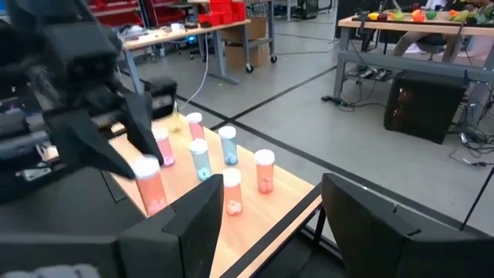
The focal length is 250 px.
In a sideways sweep starting at the far right edge of the camera view, does the gripper line up with the blue bottle at pixel x=227, y=132 after or before its current spot?
(A) after
(B) before
=> A
If the gripper needs to reach the blue bottle at pixel x=227, y=132, does it go right or left from the camera's viewpoint?
(A) right
(B) left
=> B
